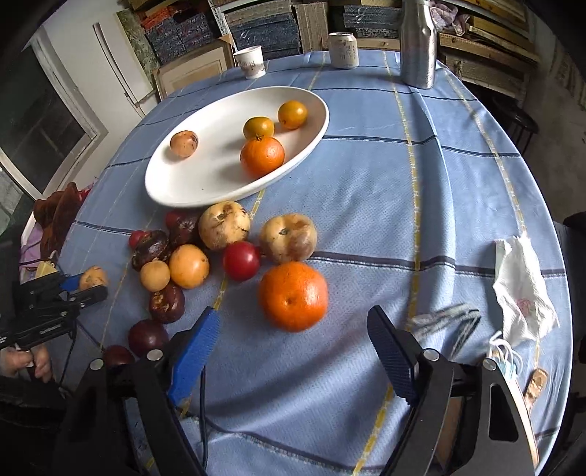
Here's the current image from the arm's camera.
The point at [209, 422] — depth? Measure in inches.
5.1 in
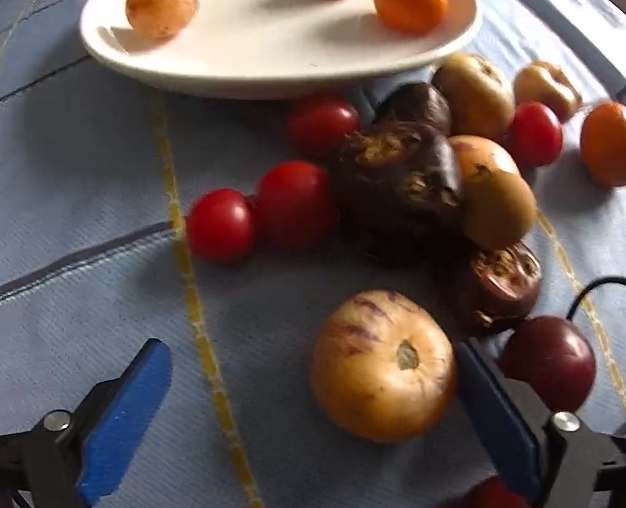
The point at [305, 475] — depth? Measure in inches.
4.4 in
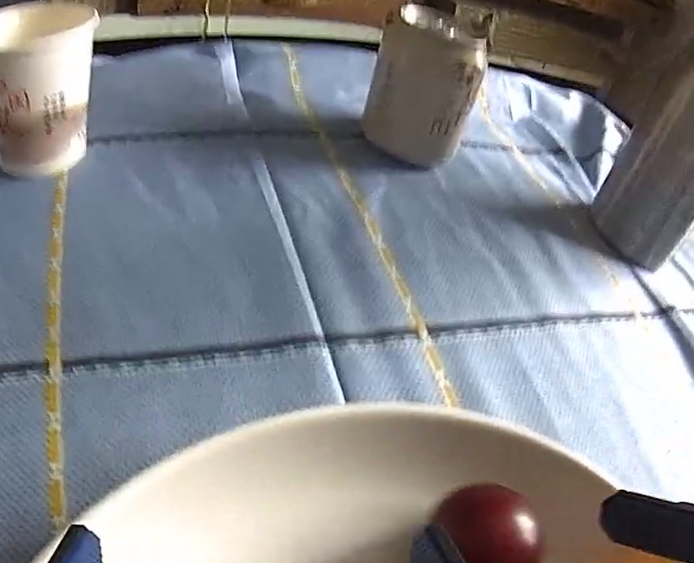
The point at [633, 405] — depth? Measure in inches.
10.2 in
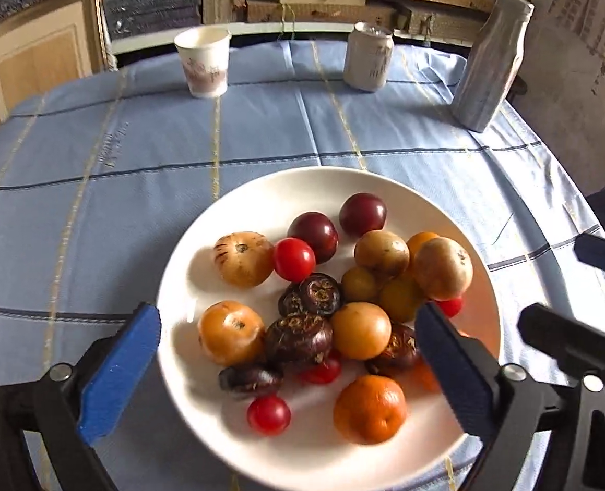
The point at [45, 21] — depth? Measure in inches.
25.3 in
